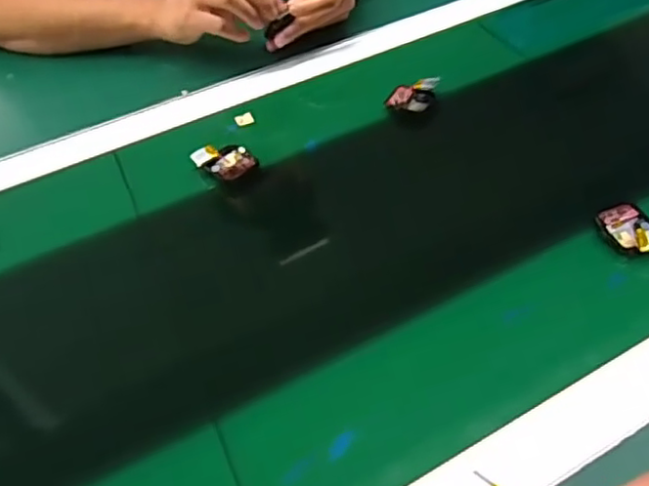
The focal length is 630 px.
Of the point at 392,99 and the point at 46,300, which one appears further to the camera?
the point at 46,300

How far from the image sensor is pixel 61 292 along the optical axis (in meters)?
0.818

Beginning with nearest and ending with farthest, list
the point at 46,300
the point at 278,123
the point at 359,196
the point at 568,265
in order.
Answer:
1. the point at 568,265
2. the point at 278,123
3. the point at 46,300
4. the point at 359,196

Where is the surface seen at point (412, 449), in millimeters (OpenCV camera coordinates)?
(55, 124, 390)

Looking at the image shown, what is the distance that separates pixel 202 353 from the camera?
3.086 feet

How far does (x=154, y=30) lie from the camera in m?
0.660

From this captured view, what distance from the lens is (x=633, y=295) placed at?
0.432 metres

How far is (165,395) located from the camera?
91.5 centimetres

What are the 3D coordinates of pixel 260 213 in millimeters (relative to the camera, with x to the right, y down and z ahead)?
(-101, -50, 1042)

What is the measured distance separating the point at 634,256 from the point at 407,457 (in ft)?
0.723

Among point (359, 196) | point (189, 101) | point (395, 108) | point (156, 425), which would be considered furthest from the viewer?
point (359, 196)

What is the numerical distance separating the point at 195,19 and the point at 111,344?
45.6cm

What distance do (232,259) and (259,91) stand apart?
14.54 inches

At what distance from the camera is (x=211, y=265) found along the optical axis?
95.5cm

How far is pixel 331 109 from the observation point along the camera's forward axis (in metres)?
0.711

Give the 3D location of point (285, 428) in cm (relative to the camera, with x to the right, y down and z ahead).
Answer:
(-2.2, 11.4, 40.6)

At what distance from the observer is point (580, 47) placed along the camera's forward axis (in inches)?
91.60

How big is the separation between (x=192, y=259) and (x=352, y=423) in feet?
1.925

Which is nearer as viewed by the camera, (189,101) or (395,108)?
(395,108)

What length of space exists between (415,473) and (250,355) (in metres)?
0.612

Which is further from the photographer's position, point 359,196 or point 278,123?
point 359,196

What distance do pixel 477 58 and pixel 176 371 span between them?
1.939ft

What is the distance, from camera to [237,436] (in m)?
0.410
